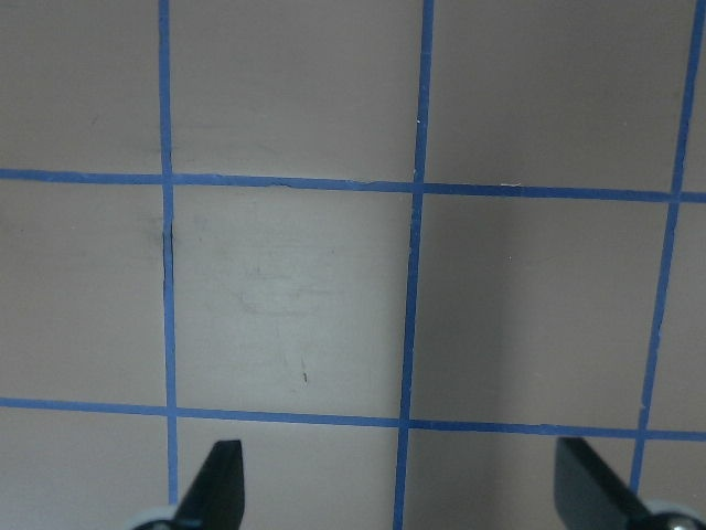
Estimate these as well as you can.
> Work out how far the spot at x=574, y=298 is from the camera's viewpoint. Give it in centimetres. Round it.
50cm
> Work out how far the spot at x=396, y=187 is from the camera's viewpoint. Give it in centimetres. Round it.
49cm
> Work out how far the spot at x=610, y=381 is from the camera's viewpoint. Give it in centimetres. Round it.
51cm
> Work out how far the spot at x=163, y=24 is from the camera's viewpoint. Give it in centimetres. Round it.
47cm
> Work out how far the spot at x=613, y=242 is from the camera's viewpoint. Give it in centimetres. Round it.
49cm
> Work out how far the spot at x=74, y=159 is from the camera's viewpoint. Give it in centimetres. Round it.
49cm
